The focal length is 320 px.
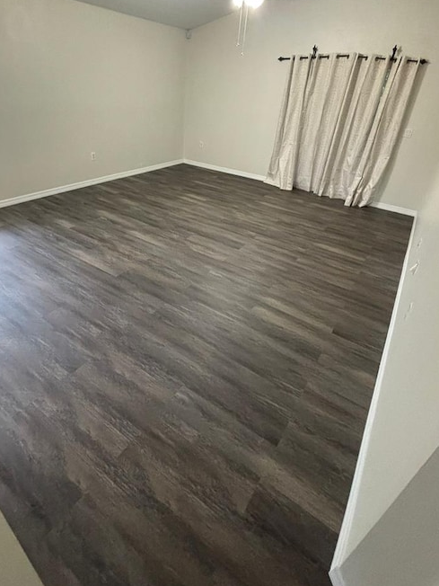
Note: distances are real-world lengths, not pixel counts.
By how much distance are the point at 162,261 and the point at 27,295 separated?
109cm

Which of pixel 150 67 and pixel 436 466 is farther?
pixel 150 67

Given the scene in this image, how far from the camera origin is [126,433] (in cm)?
152

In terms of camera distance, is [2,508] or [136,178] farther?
[136,178]

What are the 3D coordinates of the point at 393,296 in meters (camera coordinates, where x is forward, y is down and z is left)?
(2.67, 0.01, -1.39)

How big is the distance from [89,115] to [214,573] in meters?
4.63

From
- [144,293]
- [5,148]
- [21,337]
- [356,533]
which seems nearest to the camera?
[356,533]

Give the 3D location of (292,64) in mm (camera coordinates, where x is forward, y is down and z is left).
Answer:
(4118, -3125, -982)

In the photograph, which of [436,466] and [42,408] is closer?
[436,466]

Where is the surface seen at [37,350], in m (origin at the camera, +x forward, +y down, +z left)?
(1.85, 0.33, 1.08)

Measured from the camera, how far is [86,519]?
1.24 metres

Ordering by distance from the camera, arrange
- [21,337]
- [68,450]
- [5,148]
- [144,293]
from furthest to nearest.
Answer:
[5,148] → [144,293] → [21,337] → [68,450]

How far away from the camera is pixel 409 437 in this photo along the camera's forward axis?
0.96 metres

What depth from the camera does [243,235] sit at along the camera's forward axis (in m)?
3.41

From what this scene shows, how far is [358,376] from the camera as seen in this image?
1949 mm

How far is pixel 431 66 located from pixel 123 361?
4.52 meters

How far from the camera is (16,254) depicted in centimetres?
268

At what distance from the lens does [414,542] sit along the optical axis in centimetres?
79

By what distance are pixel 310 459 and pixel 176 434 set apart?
0.60m

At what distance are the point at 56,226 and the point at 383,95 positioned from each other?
4128 millimetres

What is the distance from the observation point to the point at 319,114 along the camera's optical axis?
166 inches

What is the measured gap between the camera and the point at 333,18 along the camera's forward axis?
3722 mm

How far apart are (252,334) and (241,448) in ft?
2.54
